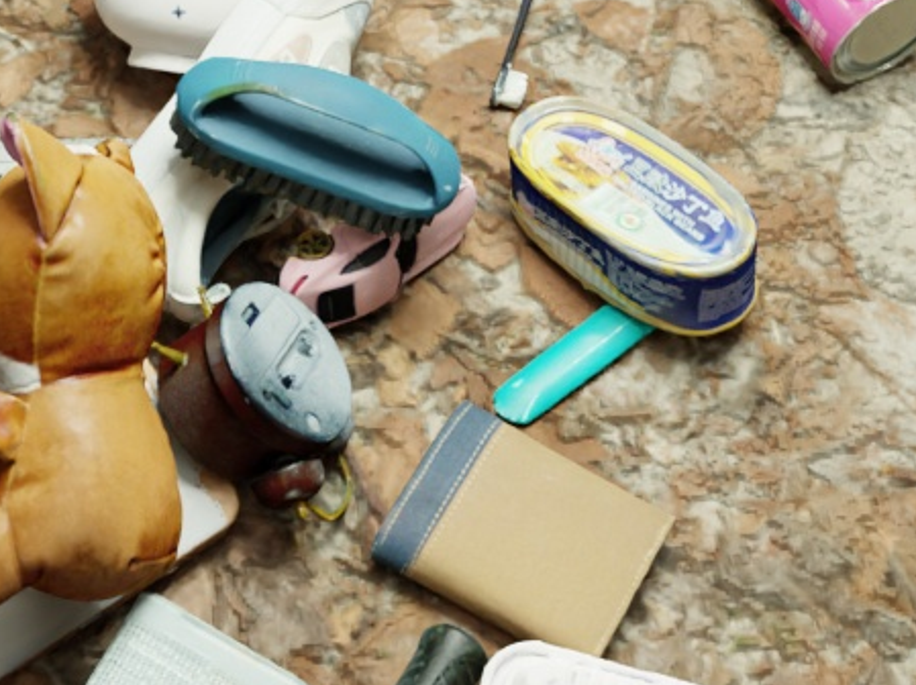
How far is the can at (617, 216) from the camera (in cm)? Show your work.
Edges: (513, 121), (751, 306)
Real span across the line of sight ≈ 15.1 cm
Span in pixels = √((751 − 513)² + (306 − 121)²) = 301 px
Focal length ≈ 1870 px
Distance = focal length × real span / span in pixels = 1870 × 15.1 / 301 = 93.8 cm
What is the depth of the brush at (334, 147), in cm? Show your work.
Edges: (176, 90), (458, 187)
Real span across the line of sight ≈ 14.2 cm
Span in pixels = √((458 − 176)² + (187 − 90)²) = 298 px
Distance = focal length × real span / span in pixels = 1870 × 14.2 / 298 = 89.1 cm
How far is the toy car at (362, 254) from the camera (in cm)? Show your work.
Edges: (278, 284), (475, 211)
Real span across the line of sight ≈ 10.6 cm
Span in pixels = √((475 − 278)² + (284 − 211)²) = 210 px
Distance = focal length × real span / span in pixels = 1870 × 10.6 / 210 = 94.4 cm
